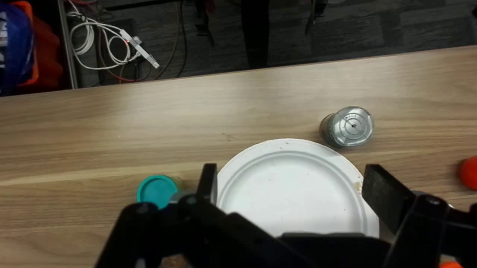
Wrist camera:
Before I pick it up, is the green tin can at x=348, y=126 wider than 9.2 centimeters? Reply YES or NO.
NO
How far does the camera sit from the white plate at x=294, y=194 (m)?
0.360 meters
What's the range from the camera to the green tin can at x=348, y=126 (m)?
0.298 meters
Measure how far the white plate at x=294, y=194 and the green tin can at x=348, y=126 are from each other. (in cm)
11.7 centimeters
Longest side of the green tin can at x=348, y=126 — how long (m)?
0.064 meters
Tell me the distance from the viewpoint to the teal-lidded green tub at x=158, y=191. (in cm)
32.8 centimeters
